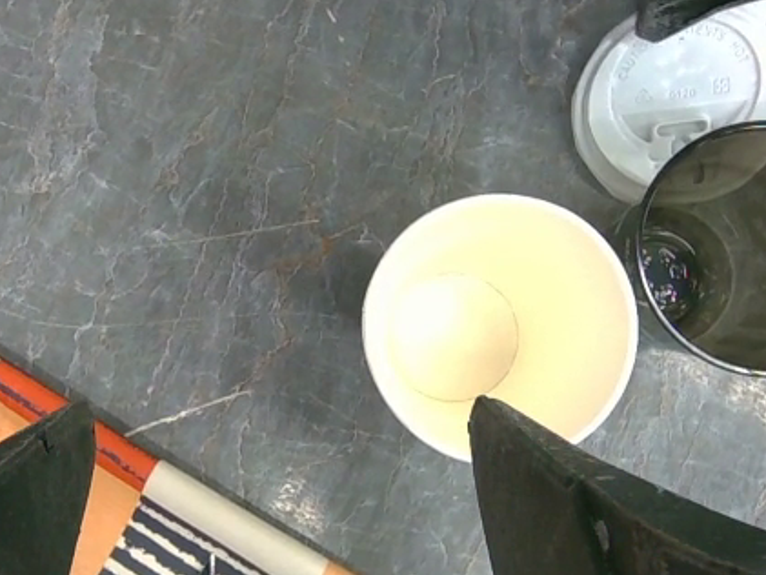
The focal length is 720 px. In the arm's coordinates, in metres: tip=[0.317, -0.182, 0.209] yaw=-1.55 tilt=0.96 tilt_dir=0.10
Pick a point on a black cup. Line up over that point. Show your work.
Black cup: at (741, 241)
Spot straight below the gripper: (334, 394)
Error right in the image ≈ 0.180 m
Error up in the image ≈ 0.067 m
Image right, in the arm's axes = (cos(yaw), sin(yaw)) = (cos(-1.55), sin(-1.55)) = (0.021, -1.000)
Image up, in the arm's axes = (-sin(yaw), cos(yaw)) = (1.000, 0.021)
Move = error right × image right + error up × image up = 0.180 × (0.021, -1.000) + 0.067 × (1.000, 0.021) = (0.071, -0.179) m
New position = tip + move = (0.317, -0.182) + (0.071, -0.179) = (0.388, -0.361) m
Length of the move = √(0.071² + (-0.179)²) = 0.193 m
Lined up before the move (within 0.02 m)? 0.193 ≥ 0.02, so no
